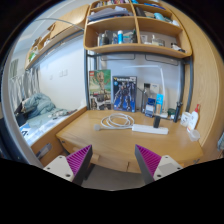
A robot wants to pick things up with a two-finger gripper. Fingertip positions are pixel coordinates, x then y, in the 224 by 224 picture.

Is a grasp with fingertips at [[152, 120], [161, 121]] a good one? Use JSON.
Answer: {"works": true}

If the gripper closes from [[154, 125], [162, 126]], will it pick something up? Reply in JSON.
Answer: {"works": false, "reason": "misses"}

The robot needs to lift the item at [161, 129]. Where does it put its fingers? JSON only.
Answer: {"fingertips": [[152, 121], [161, 122]]}

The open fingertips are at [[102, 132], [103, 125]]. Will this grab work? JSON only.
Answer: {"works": false, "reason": "misses"}

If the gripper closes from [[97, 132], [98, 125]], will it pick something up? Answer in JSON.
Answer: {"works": true}

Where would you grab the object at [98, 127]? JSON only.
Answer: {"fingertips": [[92, 129], [103, 127]]}

